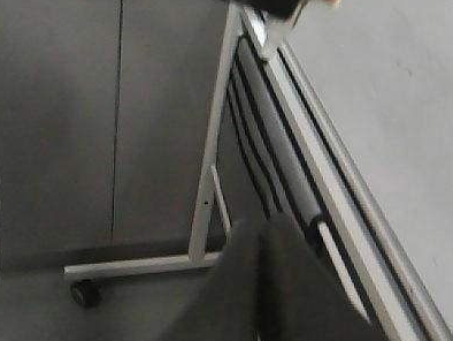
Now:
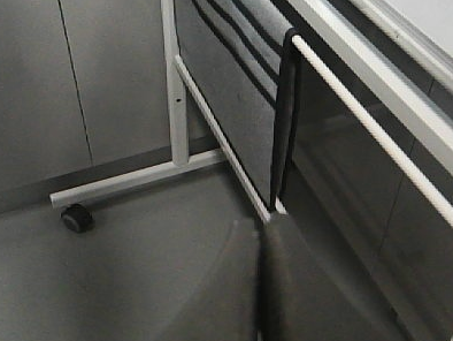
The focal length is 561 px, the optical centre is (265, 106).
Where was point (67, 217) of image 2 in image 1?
[76, 290]
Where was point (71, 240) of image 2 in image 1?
[75, 313]
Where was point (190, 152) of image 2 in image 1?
[206, 249]
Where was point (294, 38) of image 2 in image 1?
[320, 225]
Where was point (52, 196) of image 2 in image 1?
[66, 268]
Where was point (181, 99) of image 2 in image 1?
[208, 203]
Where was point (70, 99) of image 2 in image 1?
[105, 184]
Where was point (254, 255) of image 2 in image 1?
on the gripper
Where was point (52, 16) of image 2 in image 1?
[107, 111]
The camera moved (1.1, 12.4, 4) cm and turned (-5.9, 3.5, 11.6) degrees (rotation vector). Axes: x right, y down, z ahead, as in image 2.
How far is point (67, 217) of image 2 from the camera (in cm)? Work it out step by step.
Match in image 1: (76, 290)
Lens distortion: small
Without the rotation = (76, 290) rotated by (5.9, -3.5, -11.6) degrees = (79, 268)
Shift in y = 268 - 217 = 51 px
Pixels from centre = 268 - 106 = 162 px
Depth = (focal length * move down - pixels from centre * move ahead) / shift = (561 * 12.4 - 162 * 4) / 51 = (6956.4 - 648) / 51 = 6308.4 / 51 = 123.7 cm
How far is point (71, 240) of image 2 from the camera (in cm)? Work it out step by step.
Match in image 1: (75, 313)
Lens distortion: small
Without the rotation = (75, 313) rotated by (5.9, -3.5, -11.6) degrees = (83, 290)
Shift in y = 290 - 240 = 50 px
Pixels from centre = 290 - 106 = 184 px
Depth = (focal length * move down - pixels from centre * move ahead) / shift = (561 * 12.4 - 184 * 4) / 50 = (6956.4 - 736) / 50 = 6220.4 / 50 = 124.4 cm
